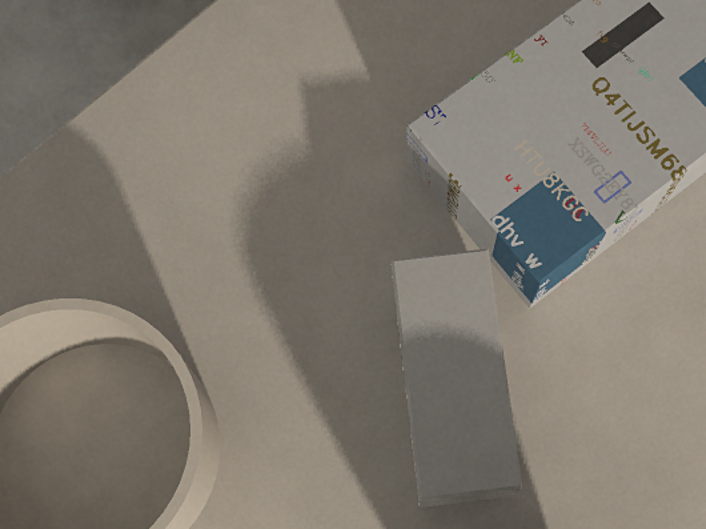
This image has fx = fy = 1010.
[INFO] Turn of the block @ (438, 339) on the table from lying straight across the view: 84°
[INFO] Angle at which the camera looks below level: 73°
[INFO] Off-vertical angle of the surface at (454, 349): 90°
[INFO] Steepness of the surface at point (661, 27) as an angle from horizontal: 0°
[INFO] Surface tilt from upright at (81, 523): 90°
